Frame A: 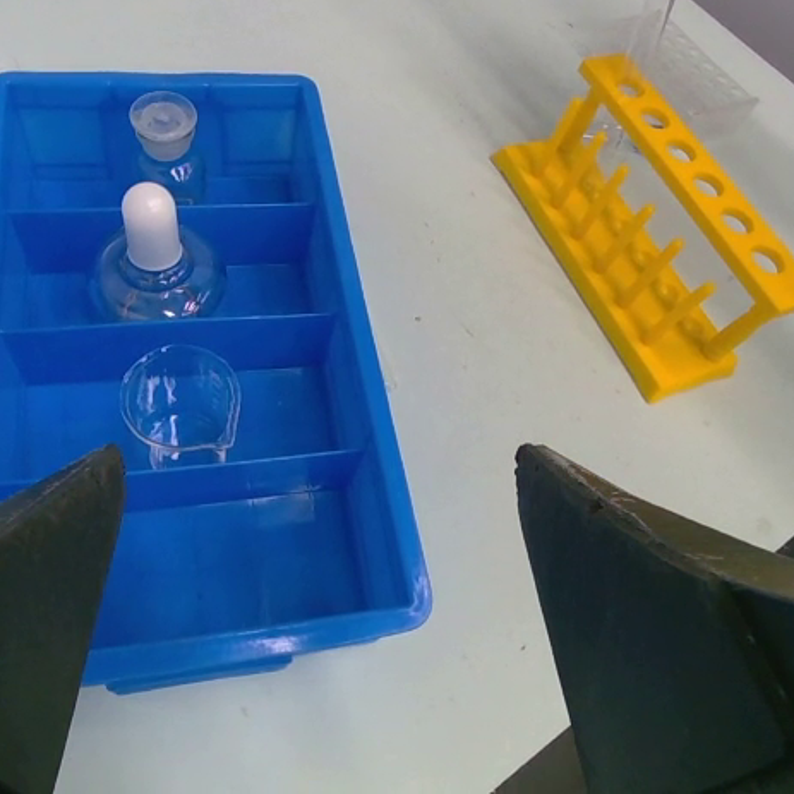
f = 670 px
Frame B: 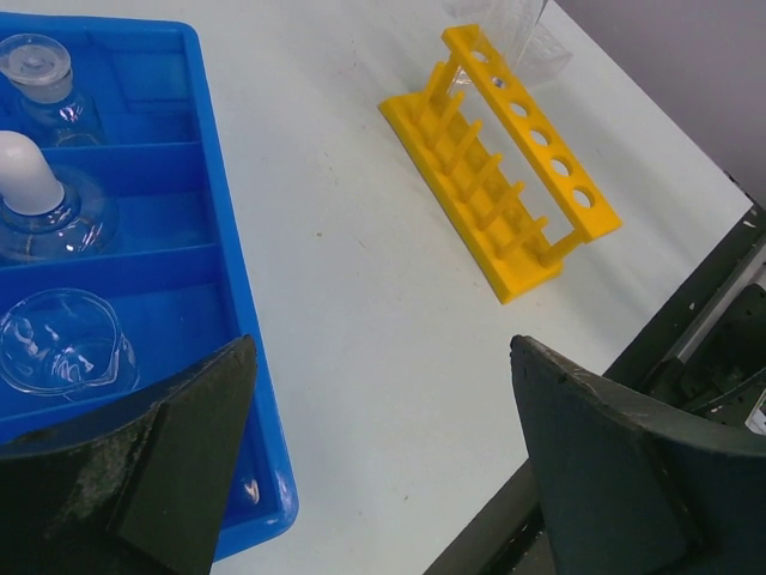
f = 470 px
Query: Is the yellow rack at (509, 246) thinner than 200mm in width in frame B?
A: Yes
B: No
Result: A
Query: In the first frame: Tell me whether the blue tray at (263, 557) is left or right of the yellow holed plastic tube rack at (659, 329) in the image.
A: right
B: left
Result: B
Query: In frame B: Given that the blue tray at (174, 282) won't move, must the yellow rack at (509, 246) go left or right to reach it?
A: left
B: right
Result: A
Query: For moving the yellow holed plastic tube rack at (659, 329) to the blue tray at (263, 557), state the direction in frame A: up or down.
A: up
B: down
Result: B
